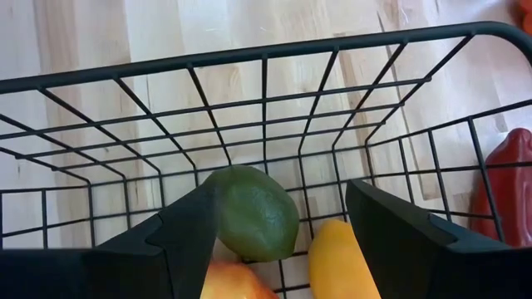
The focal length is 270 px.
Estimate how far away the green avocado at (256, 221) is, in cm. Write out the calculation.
Real size ≈ 6.6 cm
Edge pixels: (237, 165), (270, 261)
Size in pixels = sqrt((270 - 237)^2 + (261 - 165)^2) = 102 px
Distance from the camera = focal length * real size / size in pixels = 270 * 6.6 / 102 = 17.5 cm
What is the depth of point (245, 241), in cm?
16.6
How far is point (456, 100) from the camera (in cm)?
23.0
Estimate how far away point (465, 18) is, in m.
0.24
